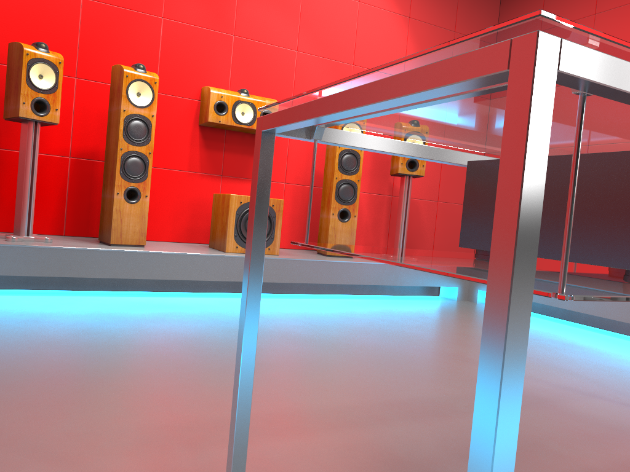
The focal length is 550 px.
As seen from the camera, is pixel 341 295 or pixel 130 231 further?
pixel 341 295

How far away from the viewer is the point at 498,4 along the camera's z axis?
5.01 metres

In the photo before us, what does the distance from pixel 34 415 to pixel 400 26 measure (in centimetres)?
414

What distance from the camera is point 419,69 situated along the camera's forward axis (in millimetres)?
515

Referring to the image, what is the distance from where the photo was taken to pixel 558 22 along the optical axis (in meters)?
0.40

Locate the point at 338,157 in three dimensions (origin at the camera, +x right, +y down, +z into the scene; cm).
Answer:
(16, -55, 377)

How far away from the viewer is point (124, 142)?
3062mm

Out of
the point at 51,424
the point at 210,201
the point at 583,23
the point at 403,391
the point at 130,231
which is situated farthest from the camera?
the point at 583,23

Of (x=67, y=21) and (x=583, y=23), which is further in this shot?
(x=583, y=23)

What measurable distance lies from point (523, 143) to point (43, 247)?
2753 millimetres

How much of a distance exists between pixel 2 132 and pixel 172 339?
204cm

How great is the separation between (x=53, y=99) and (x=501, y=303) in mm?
3039

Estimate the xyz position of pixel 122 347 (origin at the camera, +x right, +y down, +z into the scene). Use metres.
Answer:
(-0.68, 0.39, 1.93)

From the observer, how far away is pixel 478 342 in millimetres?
2588

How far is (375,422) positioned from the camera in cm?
143

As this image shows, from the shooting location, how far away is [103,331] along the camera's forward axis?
6.98 ft

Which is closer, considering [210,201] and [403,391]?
[403,391]

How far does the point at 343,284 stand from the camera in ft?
11.6

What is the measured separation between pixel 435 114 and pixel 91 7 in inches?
132

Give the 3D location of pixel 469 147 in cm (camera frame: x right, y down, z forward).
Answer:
(30, -17, 106)

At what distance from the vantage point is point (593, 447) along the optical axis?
4.58 ft

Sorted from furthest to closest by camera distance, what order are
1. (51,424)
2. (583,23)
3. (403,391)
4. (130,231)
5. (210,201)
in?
(583,23), (210,201), (130,231), (403,391), (51,424)

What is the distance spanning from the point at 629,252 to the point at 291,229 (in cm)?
361
